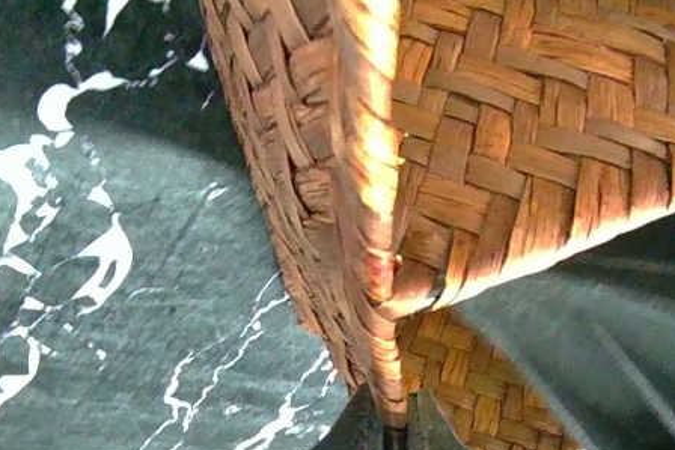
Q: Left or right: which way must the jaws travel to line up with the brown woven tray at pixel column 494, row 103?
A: right
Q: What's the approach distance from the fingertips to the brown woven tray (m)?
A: 0.021
